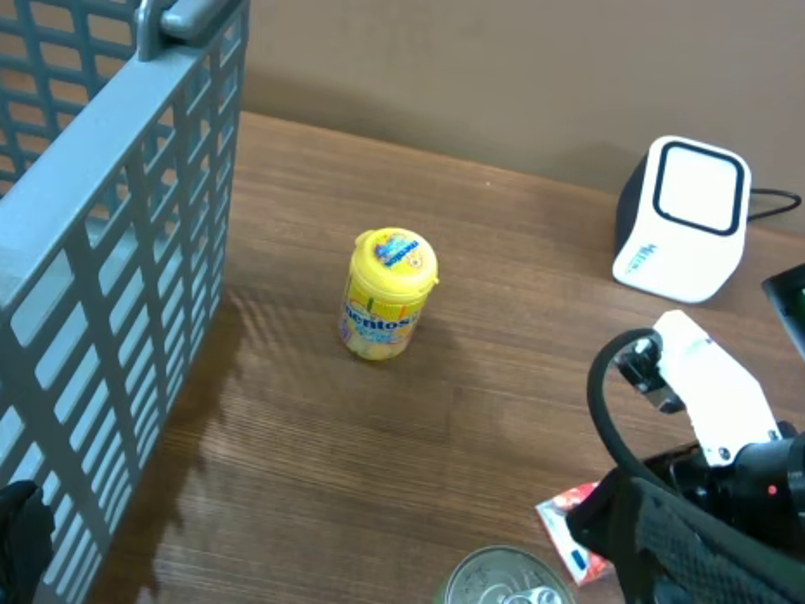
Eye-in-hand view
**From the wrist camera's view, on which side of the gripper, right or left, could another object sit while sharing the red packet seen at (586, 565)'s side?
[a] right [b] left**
a

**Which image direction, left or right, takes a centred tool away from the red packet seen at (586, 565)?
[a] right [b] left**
b

